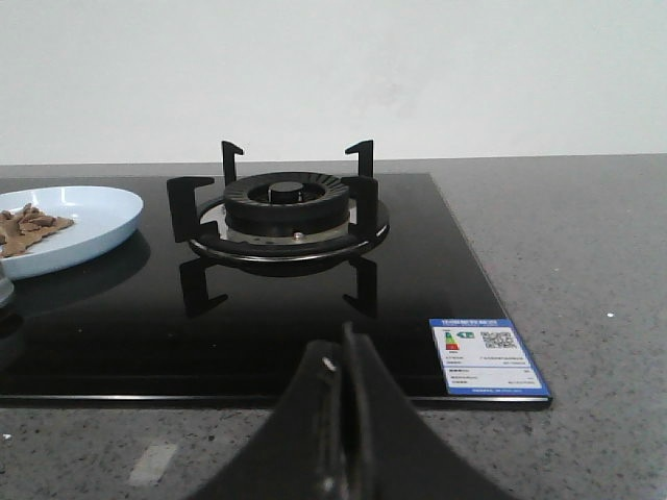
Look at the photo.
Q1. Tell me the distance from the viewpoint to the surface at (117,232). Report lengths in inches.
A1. Somewhere near 15.9 in.

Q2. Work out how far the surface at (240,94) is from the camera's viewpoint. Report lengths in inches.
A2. It's about 27.5 in away.

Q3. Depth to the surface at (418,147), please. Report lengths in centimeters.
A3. Around 72.0 cm.

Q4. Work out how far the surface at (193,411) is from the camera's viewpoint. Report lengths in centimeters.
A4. Estimated at 24.5 cm.

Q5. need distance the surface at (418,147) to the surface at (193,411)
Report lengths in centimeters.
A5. Roughly 55.2 cm in a straight line.

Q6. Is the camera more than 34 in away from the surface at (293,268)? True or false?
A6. false

